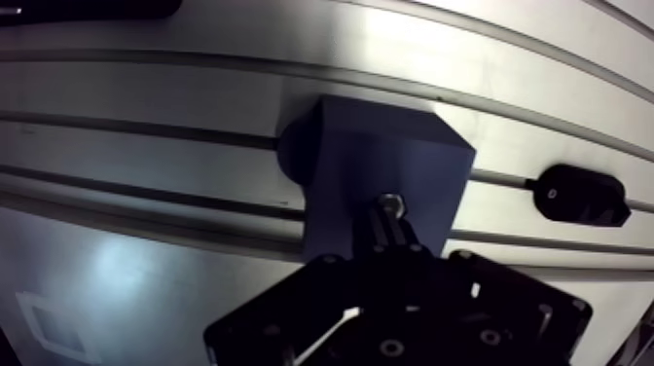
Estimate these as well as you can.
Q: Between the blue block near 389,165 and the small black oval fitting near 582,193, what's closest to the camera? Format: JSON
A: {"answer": "blue block"}
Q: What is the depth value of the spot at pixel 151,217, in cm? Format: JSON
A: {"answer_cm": 26.6}
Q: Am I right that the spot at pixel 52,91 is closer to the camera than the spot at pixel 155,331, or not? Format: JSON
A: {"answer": true}
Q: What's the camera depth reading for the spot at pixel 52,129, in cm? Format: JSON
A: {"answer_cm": 23.3}
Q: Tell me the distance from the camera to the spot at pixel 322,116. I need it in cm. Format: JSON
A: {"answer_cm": 17.9}
